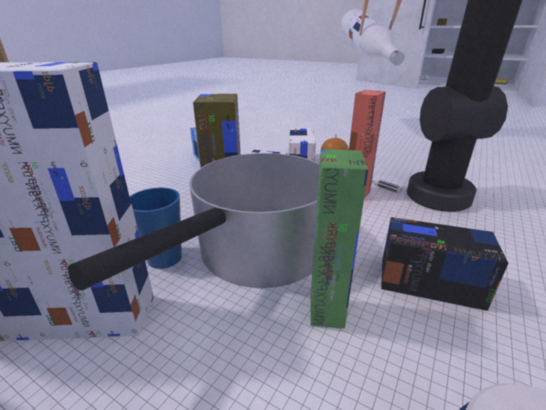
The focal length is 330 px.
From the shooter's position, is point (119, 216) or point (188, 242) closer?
point (119, 216)

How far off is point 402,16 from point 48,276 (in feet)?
6.513

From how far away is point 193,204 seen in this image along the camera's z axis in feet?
1.408

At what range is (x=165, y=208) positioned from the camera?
0.412 metres

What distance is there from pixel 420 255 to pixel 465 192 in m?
0.285

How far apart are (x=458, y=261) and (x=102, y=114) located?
1.311ft

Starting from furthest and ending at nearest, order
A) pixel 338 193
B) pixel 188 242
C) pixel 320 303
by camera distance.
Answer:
pixel 188 242
pixel 320 303
pixel 338 193

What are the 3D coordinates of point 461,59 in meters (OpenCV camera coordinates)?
(0.296, -0.228, 0.511)

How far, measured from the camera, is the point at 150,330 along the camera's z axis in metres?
0.367

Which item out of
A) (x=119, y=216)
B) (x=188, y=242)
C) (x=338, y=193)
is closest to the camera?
(x=338, y=193)

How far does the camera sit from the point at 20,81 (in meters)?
0.231

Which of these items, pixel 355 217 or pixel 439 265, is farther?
pixel 439 265

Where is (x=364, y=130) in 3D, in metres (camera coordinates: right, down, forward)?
(0.162, -0.132, 0.579)

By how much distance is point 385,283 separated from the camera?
41.6cm

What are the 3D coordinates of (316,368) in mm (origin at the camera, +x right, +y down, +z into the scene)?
(43, 163, 325)

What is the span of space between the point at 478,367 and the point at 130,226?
1.255ft

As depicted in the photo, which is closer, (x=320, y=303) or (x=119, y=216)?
(x=119, y=216)

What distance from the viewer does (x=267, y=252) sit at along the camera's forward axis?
0.396m

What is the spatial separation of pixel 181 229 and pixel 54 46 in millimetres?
2595

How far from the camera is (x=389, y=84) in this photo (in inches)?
74.70

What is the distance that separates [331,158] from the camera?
0.966ft

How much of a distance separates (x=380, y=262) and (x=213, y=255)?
238mm

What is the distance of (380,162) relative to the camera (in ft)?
2.670
